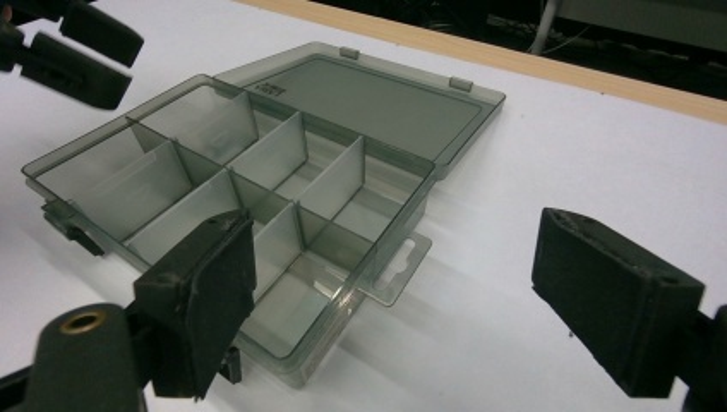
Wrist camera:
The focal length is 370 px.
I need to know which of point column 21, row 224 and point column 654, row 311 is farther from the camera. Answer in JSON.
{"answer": "point column 21, row 224"}
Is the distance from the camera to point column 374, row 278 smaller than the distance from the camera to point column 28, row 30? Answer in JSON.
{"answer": true}
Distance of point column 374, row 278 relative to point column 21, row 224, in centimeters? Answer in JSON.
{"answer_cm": 23.3}
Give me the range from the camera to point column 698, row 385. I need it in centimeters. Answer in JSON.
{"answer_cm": 6.1}
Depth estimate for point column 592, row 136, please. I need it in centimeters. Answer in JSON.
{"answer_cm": 28.2}
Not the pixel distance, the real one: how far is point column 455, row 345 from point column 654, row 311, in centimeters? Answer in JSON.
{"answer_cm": 12.7}
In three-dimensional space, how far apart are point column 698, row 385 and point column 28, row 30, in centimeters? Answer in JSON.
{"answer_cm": 62.0}
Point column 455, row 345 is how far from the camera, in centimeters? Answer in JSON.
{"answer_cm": 17.9}
